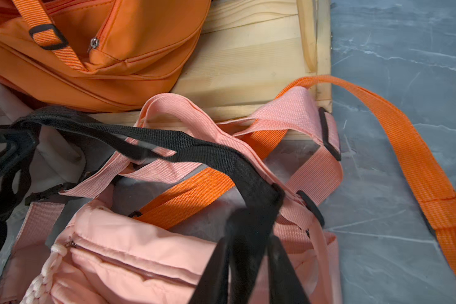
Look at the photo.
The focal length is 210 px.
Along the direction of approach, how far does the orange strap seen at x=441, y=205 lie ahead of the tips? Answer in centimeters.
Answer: 6.5 centimeters
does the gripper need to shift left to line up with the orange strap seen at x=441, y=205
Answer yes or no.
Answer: no
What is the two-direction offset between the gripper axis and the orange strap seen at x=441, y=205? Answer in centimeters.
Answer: right 15.7 centimeters and down 4.0 centimeters
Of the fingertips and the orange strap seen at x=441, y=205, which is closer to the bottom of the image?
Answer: the fingertips
